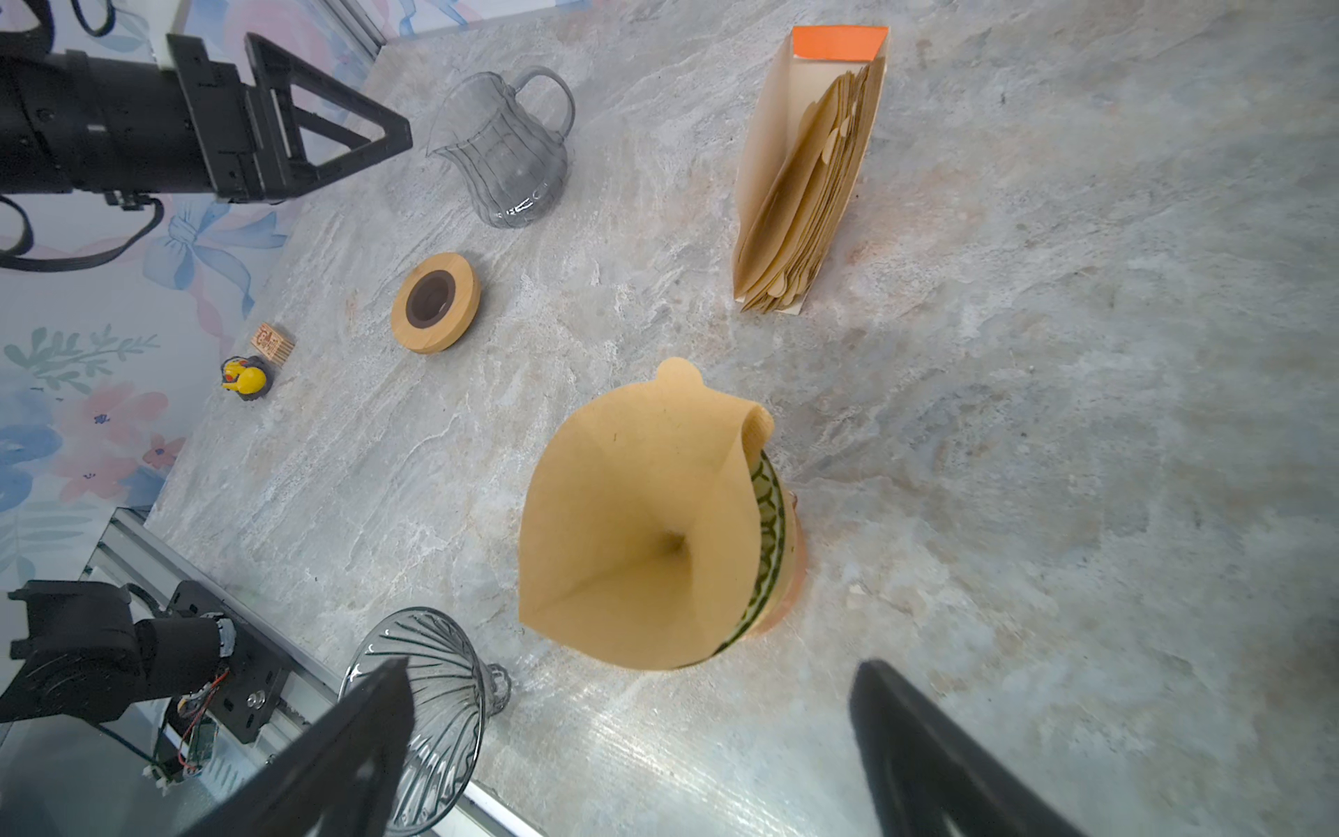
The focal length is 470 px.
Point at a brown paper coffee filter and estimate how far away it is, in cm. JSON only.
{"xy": [636, 528], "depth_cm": 21.3}
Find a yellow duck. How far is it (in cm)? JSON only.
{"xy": [245, 378], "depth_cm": 53.8}
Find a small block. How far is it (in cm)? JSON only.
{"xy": [273, 340], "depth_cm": 56.1}
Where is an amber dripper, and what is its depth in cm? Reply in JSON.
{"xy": [768, 535], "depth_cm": 15.1}
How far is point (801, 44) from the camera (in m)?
0.274
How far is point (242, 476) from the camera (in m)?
0.529
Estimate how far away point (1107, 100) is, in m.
0.311
